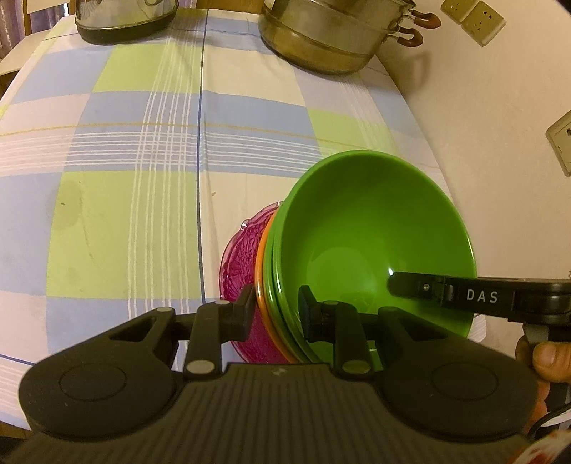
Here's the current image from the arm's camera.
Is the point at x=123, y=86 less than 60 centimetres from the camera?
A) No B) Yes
B
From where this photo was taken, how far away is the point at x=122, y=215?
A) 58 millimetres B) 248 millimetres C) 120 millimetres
B
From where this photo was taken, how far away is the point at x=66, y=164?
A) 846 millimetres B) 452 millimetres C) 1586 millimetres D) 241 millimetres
D
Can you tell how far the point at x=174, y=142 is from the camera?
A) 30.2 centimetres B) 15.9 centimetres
A
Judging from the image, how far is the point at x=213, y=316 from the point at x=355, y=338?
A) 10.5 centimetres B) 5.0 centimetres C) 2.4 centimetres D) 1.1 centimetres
B
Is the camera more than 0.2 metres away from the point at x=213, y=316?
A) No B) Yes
A
